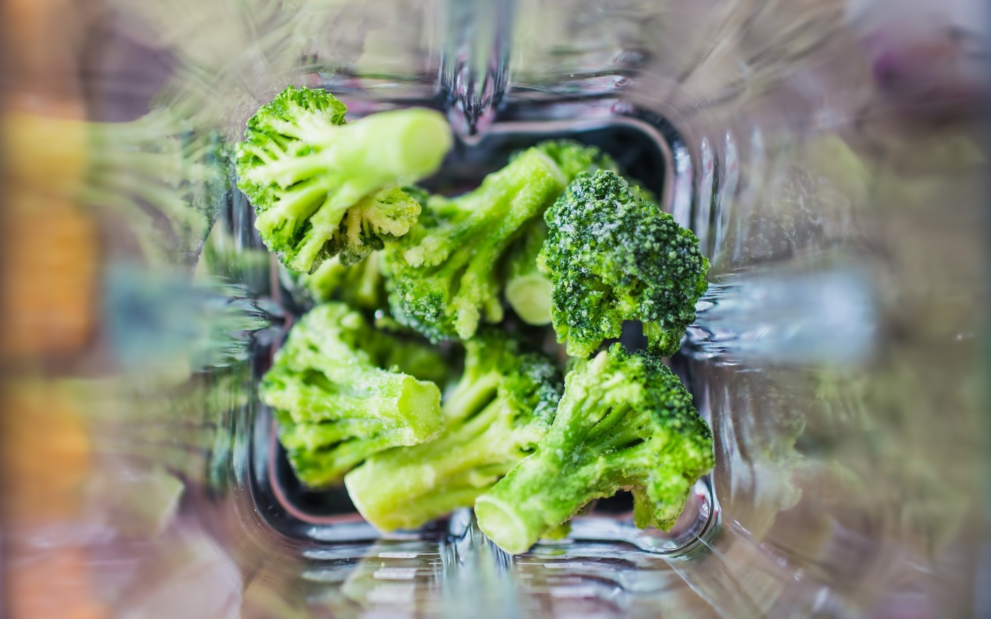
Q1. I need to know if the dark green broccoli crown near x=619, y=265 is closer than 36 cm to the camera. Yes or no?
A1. yes

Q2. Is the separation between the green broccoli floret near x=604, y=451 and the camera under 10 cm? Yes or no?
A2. no

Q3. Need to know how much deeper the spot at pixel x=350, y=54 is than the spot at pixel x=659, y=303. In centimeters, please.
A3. approximately 3.6 cm

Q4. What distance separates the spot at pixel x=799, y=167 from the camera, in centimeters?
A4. approximately 20.8 cm

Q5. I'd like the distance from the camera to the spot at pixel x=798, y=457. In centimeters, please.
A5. approximately 20.2 cm

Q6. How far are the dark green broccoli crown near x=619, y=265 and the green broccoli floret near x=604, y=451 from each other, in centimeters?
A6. approximately 3.9 cm

